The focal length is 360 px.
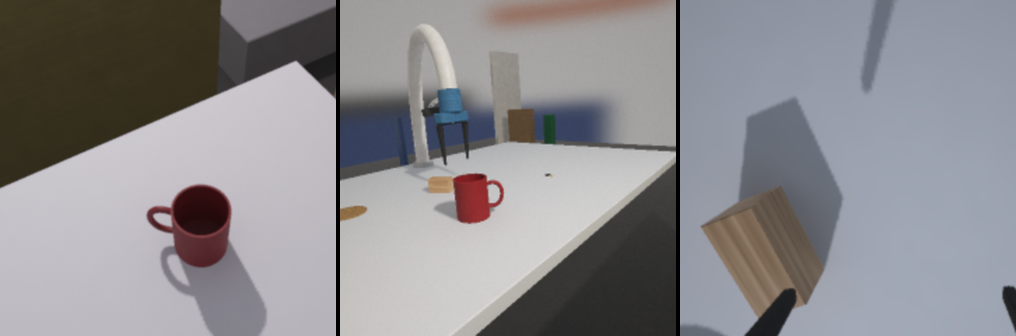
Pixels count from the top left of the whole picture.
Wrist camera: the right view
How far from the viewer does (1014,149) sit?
0.693ft

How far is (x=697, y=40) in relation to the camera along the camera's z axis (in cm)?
23.7

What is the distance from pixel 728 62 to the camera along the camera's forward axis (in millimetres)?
236

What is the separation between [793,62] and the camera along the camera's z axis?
0.228 metres

